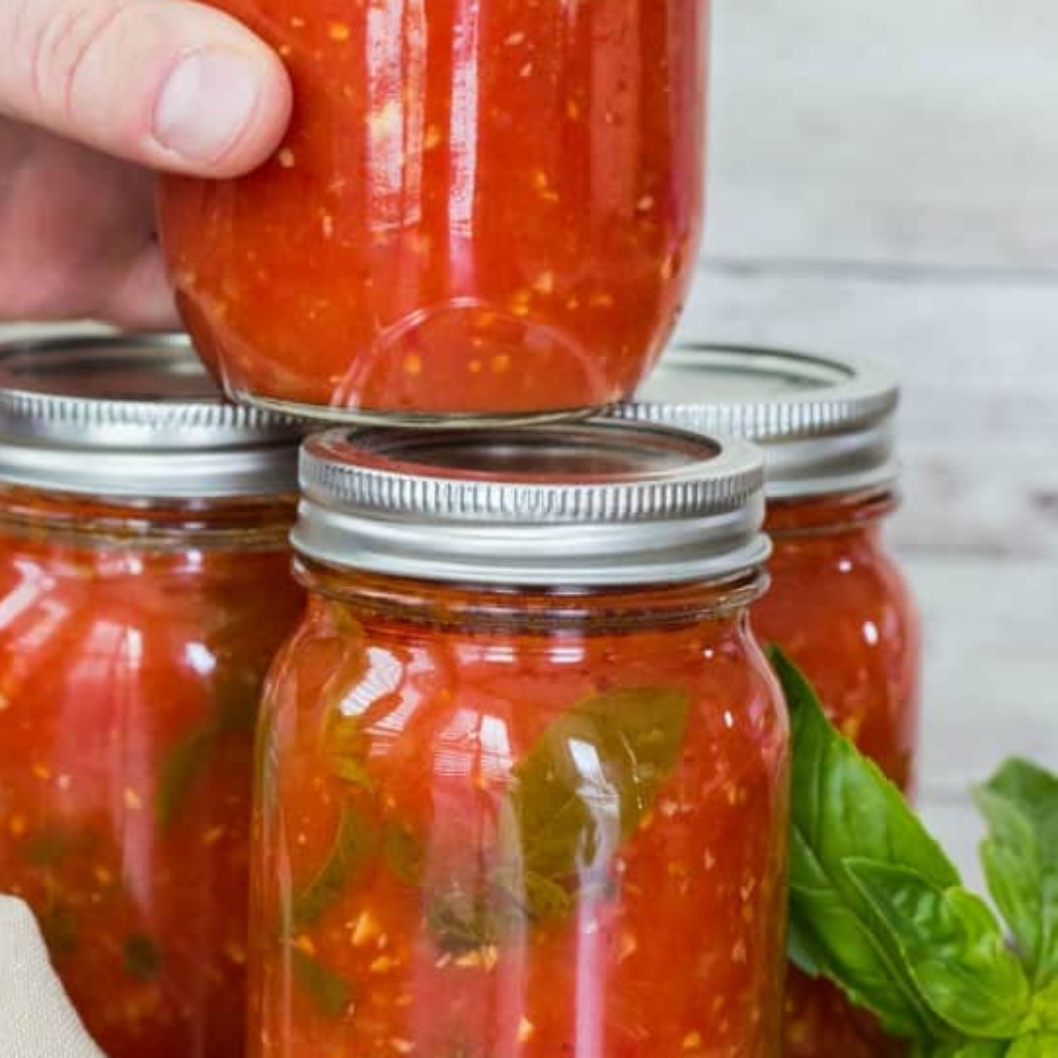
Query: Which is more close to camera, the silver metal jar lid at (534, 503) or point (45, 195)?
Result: silver metal jar lid at (534, 503)
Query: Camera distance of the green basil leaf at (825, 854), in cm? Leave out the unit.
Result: 67.2
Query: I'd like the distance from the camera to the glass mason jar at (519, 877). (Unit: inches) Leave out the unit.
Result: 24.6
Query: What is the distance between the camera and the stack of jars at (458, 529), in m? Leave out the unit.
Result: 0.627
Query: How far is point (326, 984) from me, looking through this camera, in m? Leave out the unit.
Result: 0.641
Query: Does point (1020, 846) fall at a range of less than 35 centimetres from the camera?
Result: no
